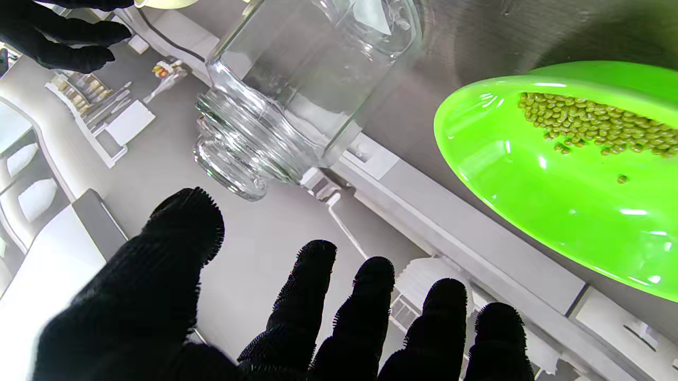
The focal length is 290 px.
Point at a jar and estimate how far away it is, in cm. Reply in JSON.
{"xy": [297, 69], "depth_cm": 18.9}
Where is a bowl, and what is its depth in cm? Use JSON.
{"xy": [601, 220], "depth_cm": 20.1}
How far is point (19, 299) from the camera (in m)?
0.554
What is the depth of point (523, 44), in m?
0.158
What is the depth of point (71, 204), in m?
0.575
